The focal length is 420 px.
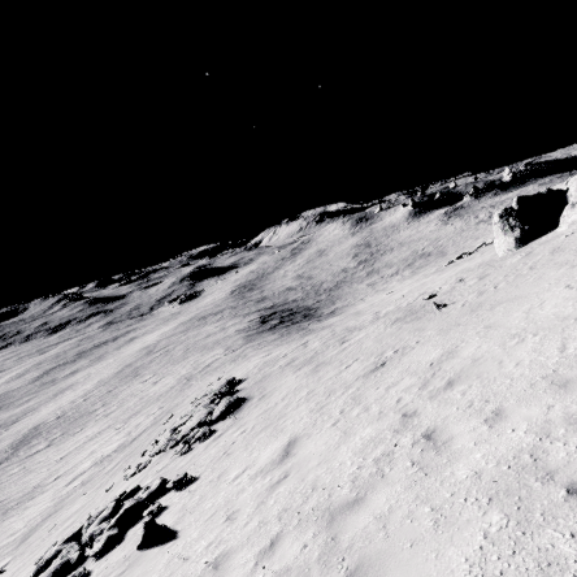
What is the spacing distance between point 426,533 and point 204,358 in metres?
35.6

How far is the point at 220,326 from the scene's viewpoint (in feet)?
187

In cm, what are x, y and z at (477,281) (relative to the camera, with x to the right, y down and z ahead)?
(871, -17, 2039)

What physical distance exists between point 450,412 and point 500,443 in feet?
5.75

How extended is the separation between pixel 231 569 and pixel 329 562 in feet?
6.38

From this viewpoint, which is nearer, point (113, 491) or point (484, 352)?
point (484, 352)

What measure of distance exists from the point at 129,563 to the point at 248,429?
5.70m

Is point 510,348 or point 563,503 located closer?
point 563,503

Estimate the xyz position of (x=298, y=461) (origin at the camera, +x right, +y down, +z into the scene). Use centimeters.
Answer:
(19, 388, 890)

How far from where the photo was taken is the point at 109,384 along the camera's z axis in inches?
1810

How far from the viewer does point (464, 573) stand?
4068mm

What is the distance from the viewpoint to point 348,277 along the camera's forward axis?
76.7 meters

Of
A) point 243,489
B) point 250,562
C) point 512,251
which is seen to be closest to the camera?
point 250,562

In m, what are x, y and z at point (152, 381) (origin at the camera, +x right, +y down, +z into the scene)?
(-13.36, 9.24, 38.89)

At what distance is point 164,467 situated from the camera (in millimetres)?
14721

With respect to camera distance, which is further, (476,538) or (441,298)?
(441,298)

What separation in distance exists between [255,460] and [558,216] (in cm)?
2090

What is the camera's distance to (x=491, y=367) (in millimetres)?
9036

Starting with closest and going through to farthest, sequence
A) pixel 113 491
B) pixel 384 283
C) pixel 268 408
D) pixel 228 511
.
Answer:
pixel 228 511 < pixel 268 408 < pixel 113 491 < pixel 384 283

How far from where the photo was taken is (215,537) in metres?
7.52

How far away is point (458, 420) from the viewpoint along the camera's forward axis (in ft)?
24.1

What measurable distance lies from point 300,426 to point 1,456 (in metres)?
38.2

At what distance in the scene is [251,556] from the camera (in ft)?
20.4
